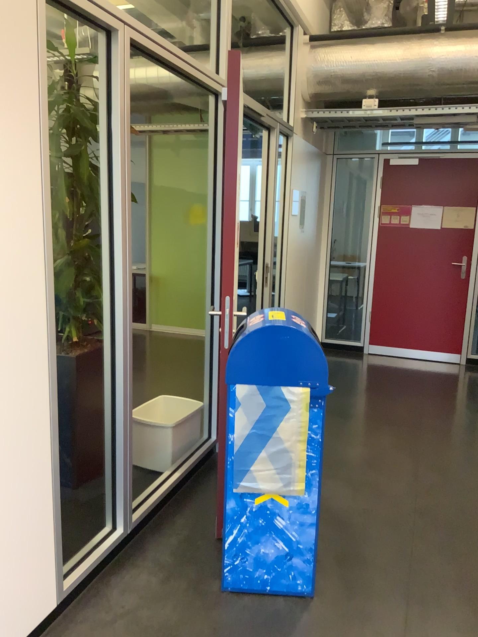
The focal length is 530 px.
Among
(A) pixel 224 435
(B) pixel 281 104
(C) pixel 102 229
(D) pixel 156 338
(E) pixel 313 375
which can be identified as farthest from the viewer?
(B) pixel 281 104

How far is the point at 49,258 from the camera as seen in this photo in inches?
64.3

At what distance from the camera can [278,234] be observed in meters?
4.50

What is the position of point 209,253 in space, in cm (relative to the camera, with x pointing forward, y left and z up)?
(308, 17, 33)

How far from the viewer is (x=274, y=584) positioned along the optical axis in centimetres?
206

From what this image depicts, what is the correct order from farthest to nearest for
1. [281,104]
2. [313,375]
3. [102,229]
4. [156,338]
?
1. [281,104]
2. [156,338]
3. [102,229]
4. [313,375]

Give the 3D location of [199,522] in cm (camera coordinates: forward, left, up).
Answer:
(253, 19, -101)

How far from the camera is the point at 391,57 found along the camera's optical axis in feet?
13.6

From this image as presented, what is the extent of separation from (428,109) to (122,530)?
3.80 meters

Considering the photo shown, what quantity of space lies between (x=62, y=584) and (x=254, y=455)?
0.84m

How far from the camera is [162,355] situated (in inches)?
119

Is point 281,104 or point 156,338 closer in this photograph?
point 156,338

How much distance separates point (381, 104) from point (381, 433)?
103 inches

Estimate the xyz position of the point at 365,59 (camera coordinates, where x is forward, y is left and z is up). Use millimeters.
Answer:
(4215, -1015, 1998)

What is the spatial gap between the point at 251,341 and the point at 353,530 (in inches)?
47.9

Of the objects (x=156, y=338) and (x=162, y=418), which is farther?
(x=156, y=338)

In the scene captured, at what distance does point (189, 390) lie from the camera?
126 inches

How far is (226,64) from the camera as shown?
3.03 meters

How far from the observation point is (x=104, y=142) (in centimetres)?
249

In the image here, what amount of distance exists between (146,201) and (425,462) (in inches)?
89.1

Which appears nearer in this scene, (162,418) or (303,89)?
(162,418)

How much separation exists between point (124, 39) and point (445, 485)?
2.73 metres

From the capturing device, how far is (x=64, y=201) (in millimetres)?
2818
